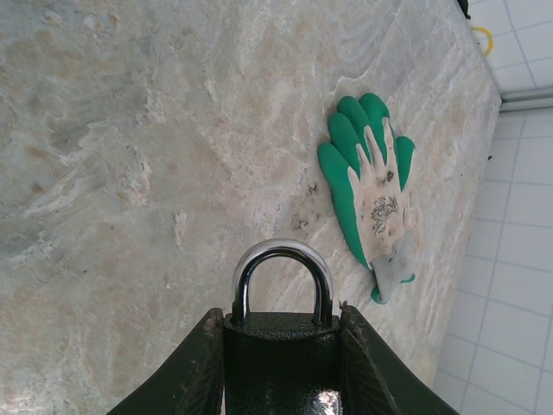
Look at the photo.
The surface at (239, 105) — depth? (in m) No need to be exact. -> I'd estimate 0.24 m.
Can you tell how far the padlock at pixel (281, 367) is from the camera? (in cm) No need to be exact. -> Maybe 9 cm.
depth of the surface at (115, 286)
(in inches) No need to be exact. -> I'd estimate 8 in.
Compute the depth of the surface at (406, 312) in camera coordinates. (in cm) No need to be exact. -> I'd say 44 cm.
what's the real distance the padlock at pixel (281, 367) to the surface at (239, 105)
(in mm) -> 191 mm or so.
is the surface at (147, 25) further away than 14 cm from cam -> Yes.
